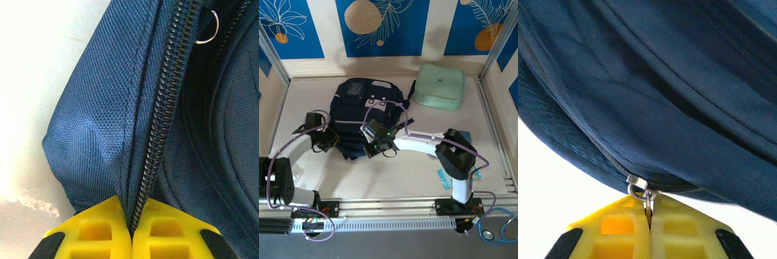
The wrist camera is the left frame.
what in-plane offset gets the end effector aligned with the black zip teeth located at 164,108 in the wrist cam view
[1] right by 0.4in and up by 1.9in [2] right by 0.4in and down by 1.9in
1
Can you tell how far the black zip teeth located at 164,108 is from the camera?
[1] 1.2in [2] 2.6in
2
